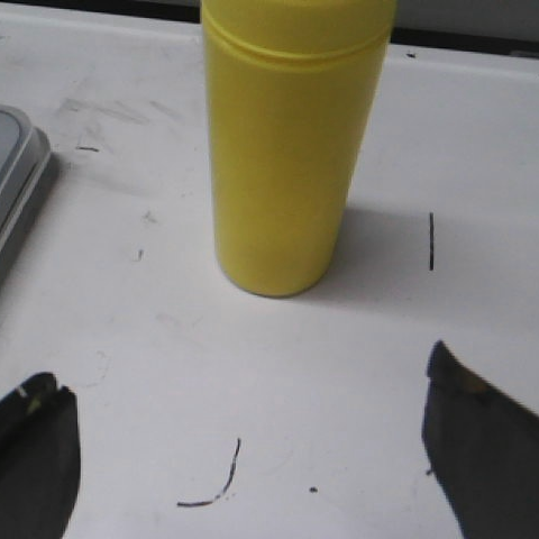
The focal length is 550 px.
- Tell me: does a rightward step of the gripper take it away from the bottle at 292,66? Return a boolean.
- false
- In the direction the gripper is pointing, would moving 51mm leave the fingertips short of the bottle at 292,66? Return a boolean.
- true
